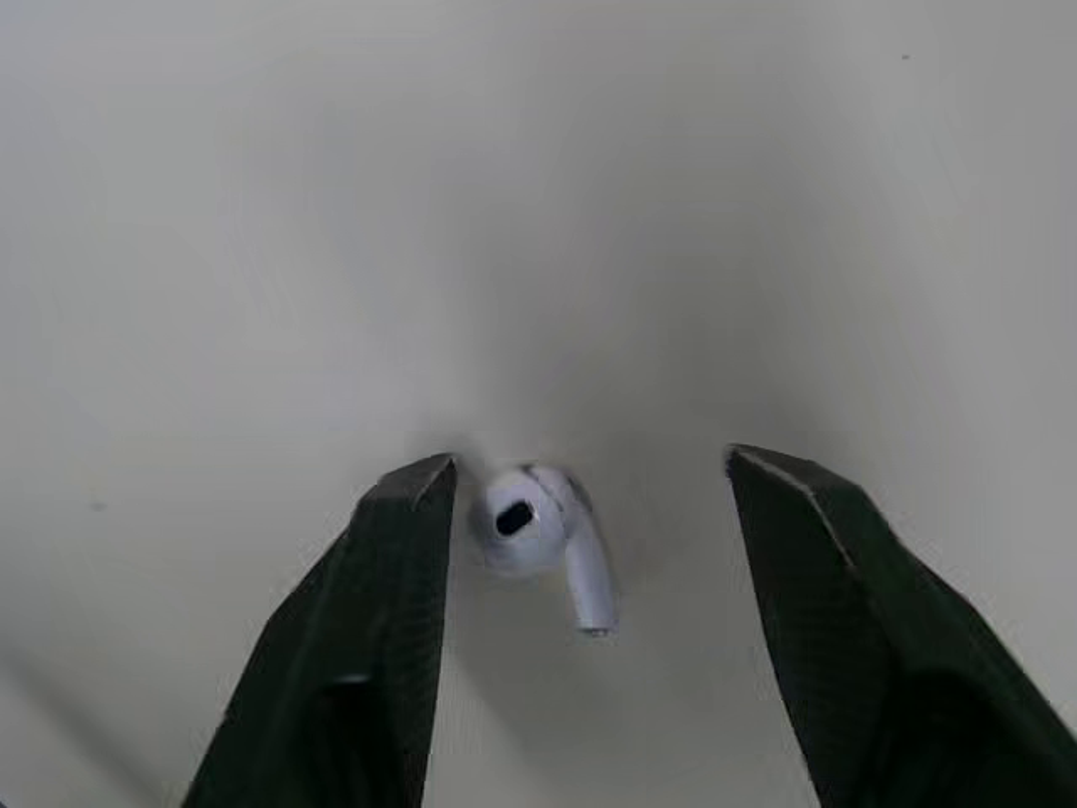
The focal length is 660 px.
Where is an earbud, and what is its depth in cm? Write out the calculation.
Position in the image: (532, 520)
Endpoints: (500, 573), (598, 537)
Apparent size = √((598 − 500)² + (573 − 537)²) = 104 px
True size ≈ 1.7 cm
Depth = focal length × true size ÷ apparent size = 660 × 1.7 ÷ 104 = 10.8 cm
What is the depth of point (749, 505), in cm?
9.9
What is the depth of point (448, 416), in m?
0.10
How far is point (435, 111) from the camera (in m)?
0.09
